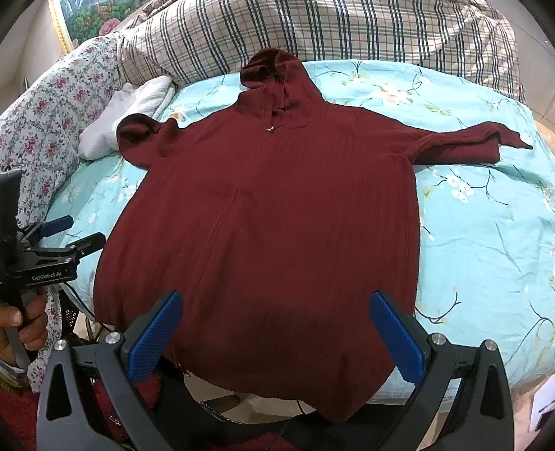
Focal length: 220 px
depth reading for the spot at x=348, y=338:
14.5 cm
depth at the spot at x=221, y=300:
18.9 cm
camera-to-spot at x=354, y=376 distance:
12.9 cm
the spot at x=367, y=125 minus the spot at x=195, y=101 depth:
-22.5 cm
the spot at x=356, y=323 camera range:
15.0 cm
